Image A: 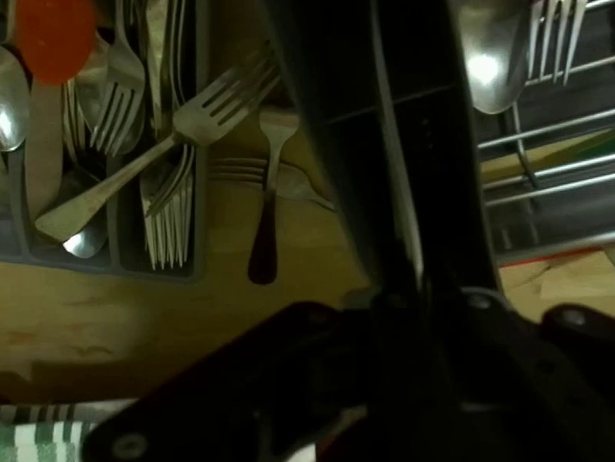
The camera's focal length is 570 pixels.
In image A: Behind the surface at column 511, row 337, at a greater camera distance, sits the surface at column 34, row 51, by 129 millimetres.
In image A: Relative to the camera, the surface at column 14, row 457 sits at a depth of 368 millimetres.
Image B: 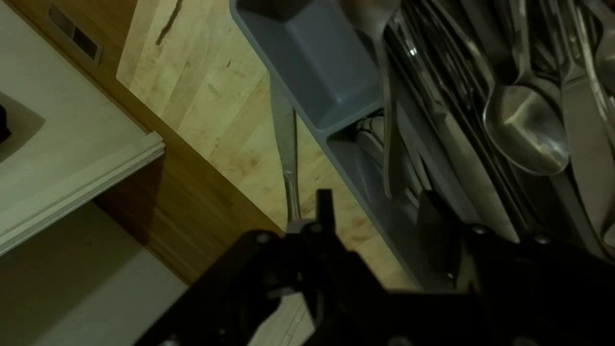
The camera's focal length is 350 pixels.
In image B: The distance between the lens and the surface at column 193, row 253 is 2420 millimetres.
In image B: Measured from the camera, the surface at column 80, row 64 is 1892 millimetres away.
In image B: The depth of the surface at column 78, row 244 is 2290 millimetres.
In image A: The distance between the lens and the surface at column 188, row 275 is 399 millimetres.
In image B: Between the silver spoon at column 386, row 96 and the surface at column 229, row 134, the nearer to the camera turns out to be the silver spoon at column 386, row 96.
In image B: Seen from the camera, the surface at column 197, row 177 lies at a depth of 1985 millimetres.
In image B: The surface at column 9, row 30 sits 1819 millimetres from the camera.
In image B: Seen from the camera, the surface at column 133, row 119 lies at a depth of 1956 millimetres.
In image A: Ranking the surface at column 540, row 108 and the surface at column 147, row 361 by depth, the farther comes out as the surface at column 147, row 361.
